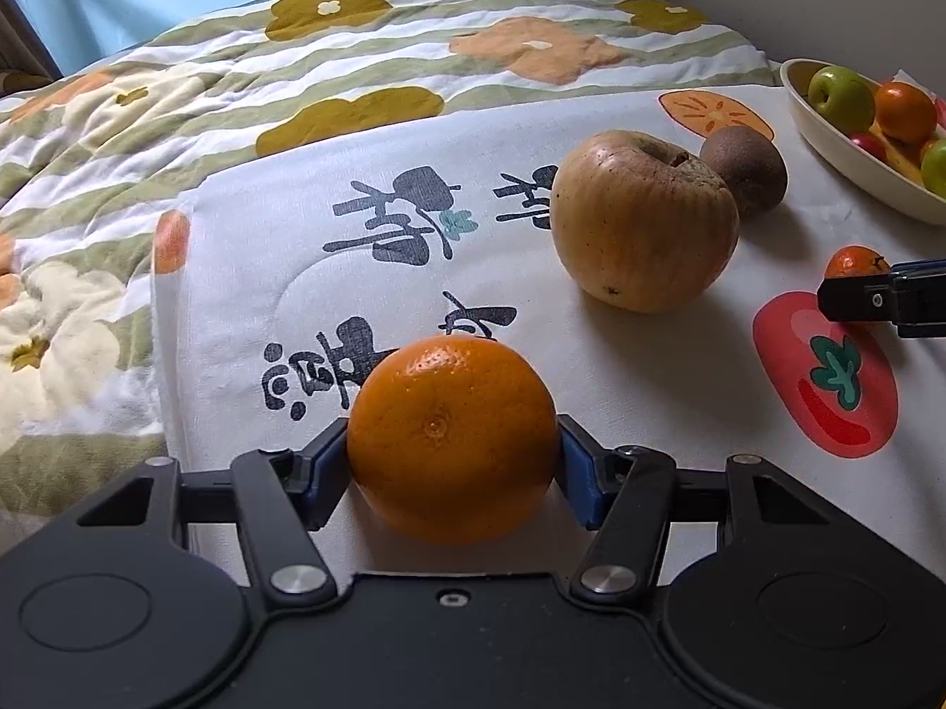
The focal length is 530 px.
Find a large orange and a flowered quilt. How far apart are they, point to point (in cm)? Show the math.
Large orange: pixel (452, 438), depth ≈ 12.0 cm
Flowered quilt: pixel (110, 160), depth ≈ 66.0 cm
Offset across the image ≈ 59.1 cm
Depth offset = 66.0 − 12.0 = 54.0 cm
Straight-line distance = √(offset across the image² + depth offset²) = √(59.1² + 54.0²) = 80.1 cm
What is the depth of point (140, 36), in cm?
115.4
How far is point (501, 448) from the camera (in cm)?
12.0
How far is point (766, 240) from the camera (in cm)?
23.7
